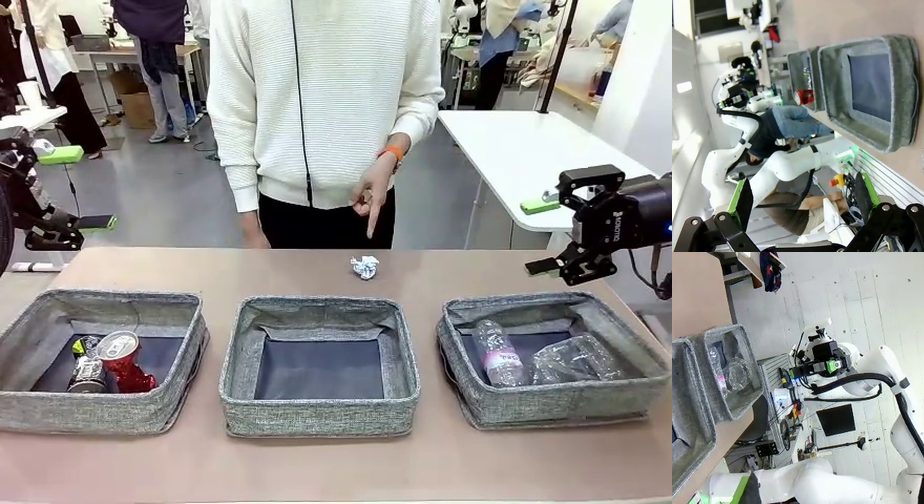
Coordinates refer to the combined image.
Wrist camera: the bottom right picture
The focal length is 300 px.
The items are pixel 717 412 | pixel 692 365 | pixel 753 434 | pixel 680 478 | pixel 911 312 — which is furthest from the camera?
pixel 911 312

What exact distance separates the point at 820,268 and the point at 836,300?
1.372 feet

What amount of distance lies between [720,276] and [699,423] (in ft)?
1.983

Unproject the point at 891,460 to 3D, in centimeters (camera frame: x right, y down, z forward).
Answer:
(118.4, 103.7, 352.3)

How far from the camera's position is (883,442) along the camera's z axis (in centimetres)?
348.9

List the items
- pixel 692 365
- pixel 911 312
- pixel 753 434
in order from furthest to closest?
pixel 911 312
pixel 753 434
pixel 692 365

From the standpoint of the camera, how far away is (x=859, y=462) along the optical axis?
357.2 centimetres

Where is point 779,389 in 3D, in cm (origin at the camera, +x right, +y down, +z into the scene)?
(-13.0, 7.7, 204.1)

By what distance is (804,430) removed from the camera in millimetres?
2559

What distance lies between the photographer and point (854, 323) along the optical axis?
3.326 metres

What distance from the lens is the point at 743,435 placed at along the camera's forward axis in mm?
1516

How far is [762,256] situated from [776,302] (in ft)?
3.505

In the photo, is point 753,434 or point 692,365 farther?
point 753,434

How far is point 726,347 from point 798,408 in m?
1.435

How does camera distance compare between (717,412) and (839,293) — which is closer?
(717,412)

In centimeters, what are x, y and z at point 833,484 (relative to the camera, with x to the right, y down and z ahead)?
(9.7, 30.2, 79.8)

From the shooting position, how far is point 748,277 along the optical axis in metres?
3.304

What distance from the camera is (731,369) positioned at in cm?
86.9

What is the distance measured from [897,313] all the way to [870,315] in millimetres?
315

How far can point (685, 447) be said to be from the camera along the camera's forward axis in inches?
22.37

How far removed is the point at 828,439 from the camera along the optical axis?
3502 millimetres

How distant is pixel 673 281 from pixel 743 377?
37.4 cm

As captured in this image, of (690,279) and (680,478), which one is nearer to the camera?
(680,478)
